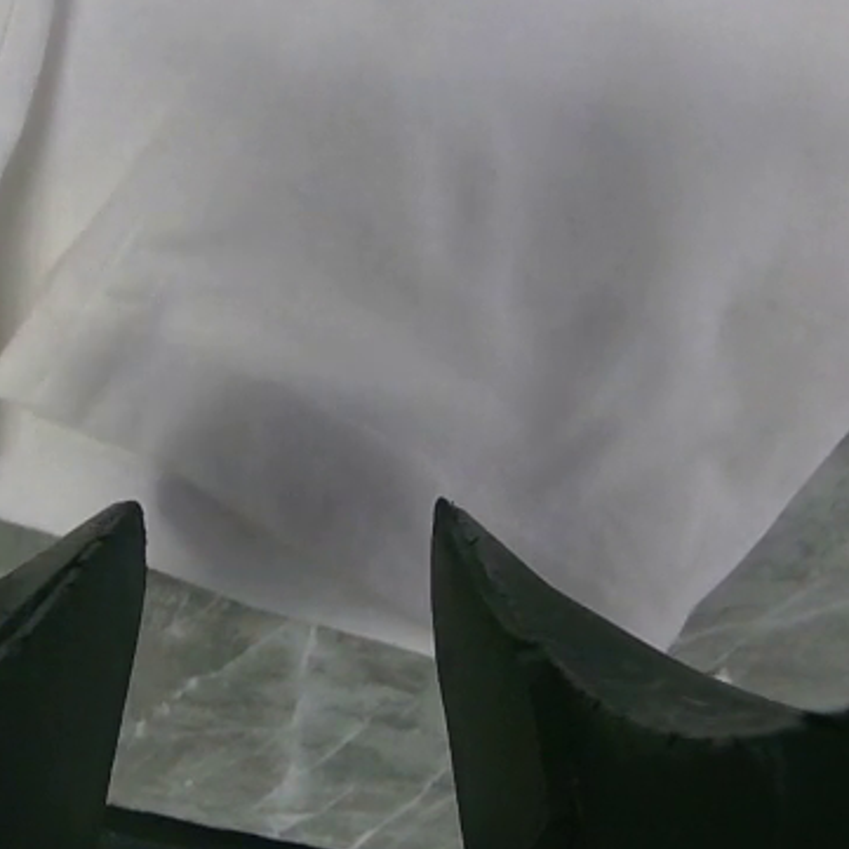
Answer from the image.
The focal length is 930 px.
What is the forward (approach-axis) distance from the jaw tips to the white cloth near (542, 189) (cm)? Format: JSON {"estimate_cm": 3.7}
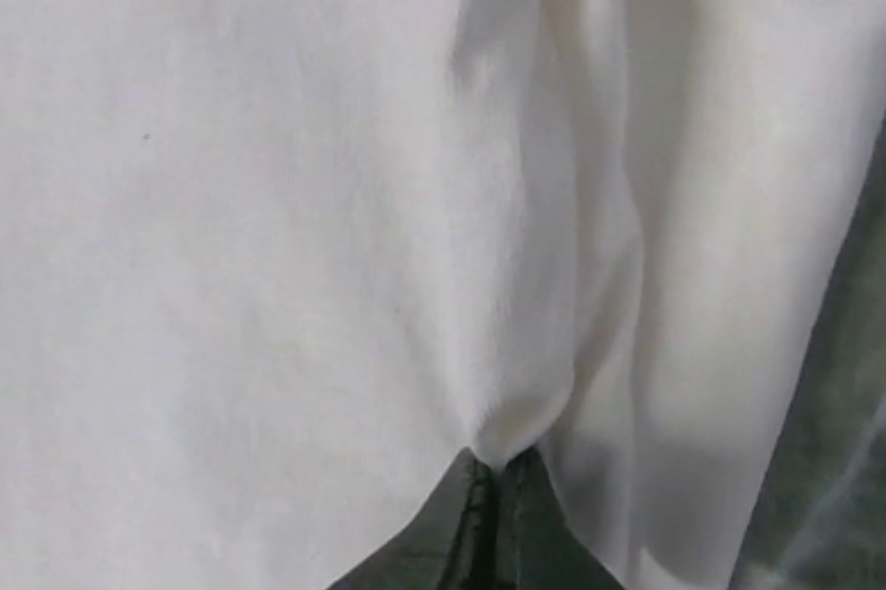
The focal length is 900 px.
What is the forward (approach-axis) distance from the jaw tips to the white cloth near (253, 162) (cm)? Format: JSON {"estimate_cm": 5.0}
